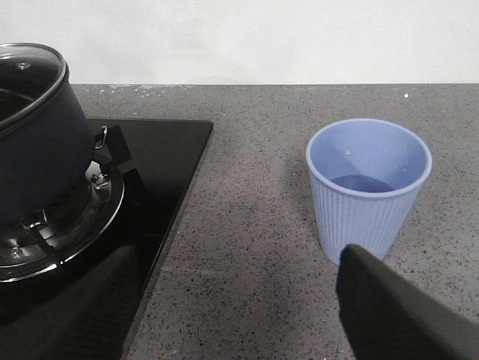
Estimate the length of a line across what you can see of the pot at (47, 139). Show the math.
Physical size ≈ 14.5 cm
Opposite edges: (47, 46), (47, 204)
Size in the image = 204 - 46 = 158 px
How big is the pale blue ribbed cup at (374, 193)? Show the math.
Physical size ≈ 11.0 cm
Opposite edges: (362, 118), (384, 255)
Size in the image = √((384 - 362)² + (255 - 118)²) = 139 px
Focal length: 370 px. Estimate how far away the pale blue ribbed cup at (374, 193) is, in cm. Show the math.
Distance from the camera = focal length × physical size / size in the image = 370 × 11.0 / 139 = 29.3 cm
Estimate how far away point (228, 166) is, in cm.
42.6
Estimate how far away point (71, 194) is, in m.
0.359
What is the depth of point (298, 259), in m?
0.325
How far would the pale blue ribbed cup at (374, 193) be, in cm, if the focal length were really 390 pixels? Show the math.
Distance from the camera = focal length × physical size / size in the image = 390 × 11.0 / 139 = 30.9 cm
